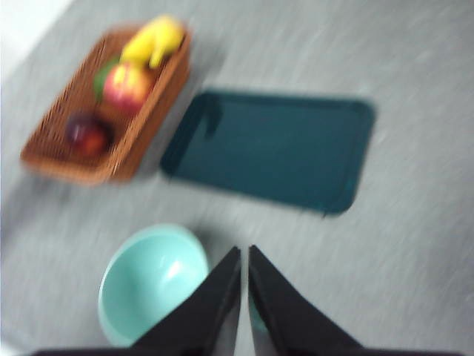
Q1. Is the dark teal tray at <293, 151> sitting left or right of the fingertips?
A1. For alignment with the dark teal tray at <293, 151>, the direction of travel is right.

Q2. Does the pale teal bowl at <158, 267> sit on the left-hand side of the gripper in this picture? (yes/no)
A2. yes

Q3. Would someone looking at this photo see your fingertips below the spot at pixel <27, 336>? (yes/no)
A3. No.

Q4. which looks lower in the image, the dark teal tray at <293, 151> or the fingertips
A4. In the image, the fingertips appear lower than the dark teal tray at <293, 151>.

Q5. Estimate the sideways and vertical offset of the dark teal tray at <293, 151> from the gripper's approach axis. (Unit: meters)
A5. The alignment correction needed for the dark teal tray at <293, 151> in gripper coordinates is 0.063m right and 0.049m down.

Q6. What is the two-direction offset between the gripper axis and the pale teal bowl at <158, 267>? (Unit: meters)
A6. To line the gripper up with the pale teal bowl at <158, 267> in its own frame, it should move 0.099m left and 0.169m down.

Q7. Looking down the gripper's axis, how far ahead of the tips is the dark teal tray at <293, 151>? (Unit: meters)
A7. The dark teal tray at <293, 151> lies ahead of the gripper tips, along the gripper axis, by 0.296m.

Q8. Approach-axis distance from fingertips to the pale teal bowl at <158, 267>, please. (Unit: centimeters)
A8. Along where the gripper points, the separation between its tips and the pale teal bowl at <158, 267> is 22.4cm.

